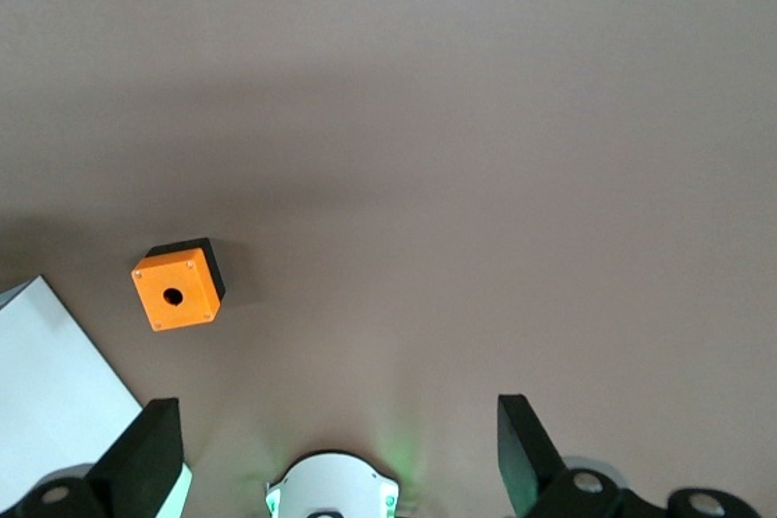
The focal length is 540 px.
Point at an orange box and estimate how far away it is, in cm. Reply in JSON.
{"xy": [178, 281], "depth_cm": 58.8}
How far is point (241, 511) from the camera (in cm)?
80.1
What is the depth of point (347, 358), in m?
0.703
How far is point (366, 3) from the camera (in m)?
0.549
